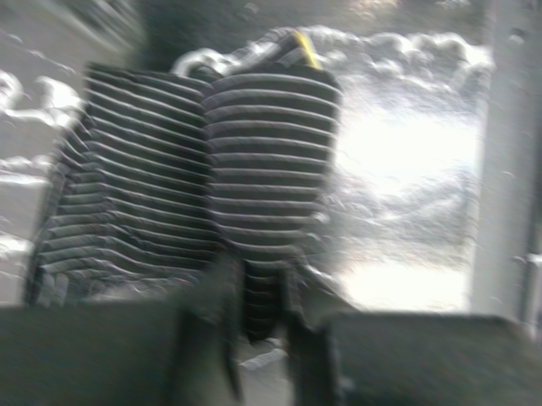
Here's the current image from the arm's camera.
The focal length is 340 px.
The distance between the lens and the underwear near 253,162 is 0.106 m.
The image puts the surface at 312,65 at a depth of 0.145 m.
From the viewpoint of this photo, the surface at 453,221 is 0.155 m away.
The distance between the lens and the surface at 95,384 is 0.029 m.
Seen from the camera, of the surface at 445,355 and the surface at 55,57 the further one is the surface at 55,57.
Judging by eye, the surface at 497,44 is 0.146 m from the camera.
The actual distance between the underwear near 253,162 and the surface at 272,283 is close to 0.042 m.
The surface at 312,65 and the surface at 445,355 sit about 0.136 m from each other.
